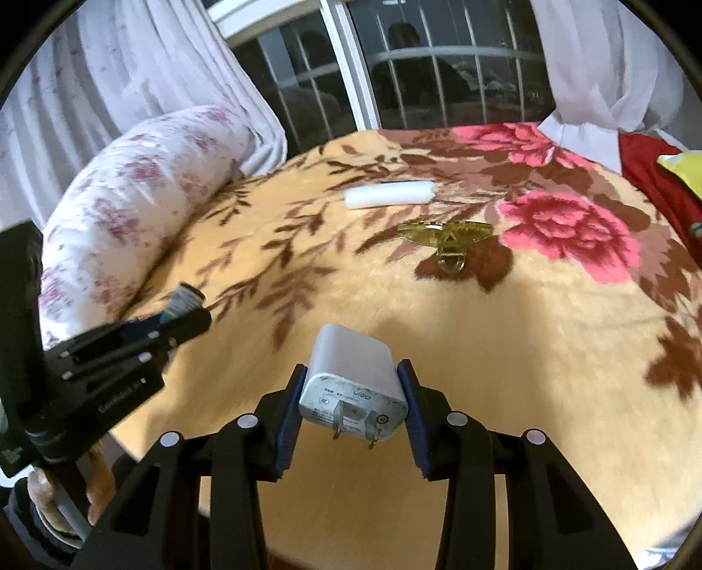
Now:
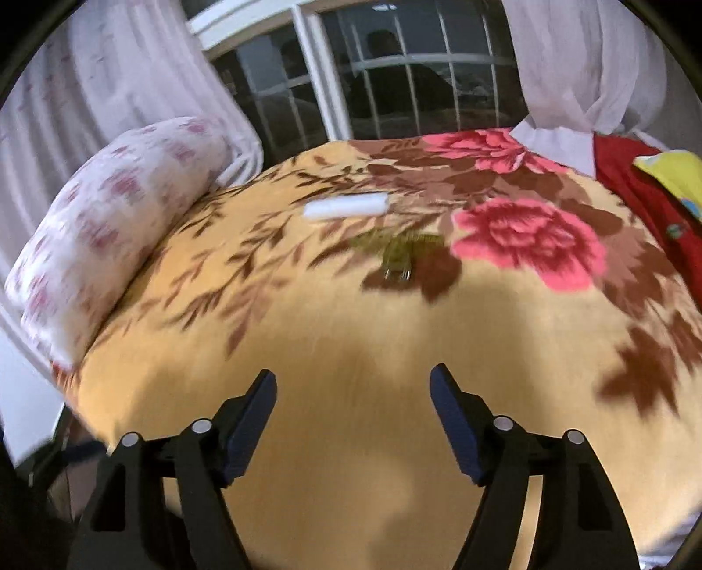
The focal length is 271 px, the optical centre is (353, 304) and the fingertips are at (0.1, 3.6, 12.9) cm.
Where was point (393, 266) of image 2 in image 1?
[447, 254]
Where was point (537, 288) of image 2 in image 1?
[583, 279]
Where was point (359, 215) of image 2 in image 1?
[403, 203]
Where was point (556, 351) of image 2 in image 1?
[608, 339]
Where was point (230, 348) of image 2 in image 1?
[278, 338]
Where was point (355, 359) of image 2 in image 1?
[421, 347]
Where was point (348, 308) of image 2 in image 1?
[404, 296]
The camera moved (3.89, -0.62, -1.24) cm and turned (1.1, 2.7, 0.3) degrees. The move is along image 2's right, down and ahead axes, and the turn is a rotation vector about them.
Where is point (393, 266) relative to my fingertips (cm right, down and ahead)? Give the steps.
Same point in image 1: (447, 254)
Lens distortion: too large to triangulate
Depth by eye ~ 28.0 cm
Right of the camera = (x - centre x) * depth / focal length = (393 - 353) * 28.0 / 271 = 4.1 cm
Down from the camera = (y - centre y) * depth / focal length = (266 - 304) * 28.0 / 271 = -3.9 cm
Offset = (right, down, depth) - fingertips = (4.1, -3.9, 28.0) - (0.1, 3.6, 12.9) = (4.0, -7.5, 15.1) cm
Between the fingers? no
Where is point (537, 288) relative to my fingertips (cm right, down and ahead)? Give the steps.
Same point in image 1: (583, 279)
Lens distortion: too large to triangulate
Depth by eye ~ 21.6 cm
Right of the camera ~ 17.6 cm
Down from the camera ~ -1.5 cm
Offset = (right, down, depth) - fingertips = (17.6, -1.5, 21.6) - (0.1, 3.6, 12.9) = (17.5, -5.1, 8.7) cm
Between the fingers? no
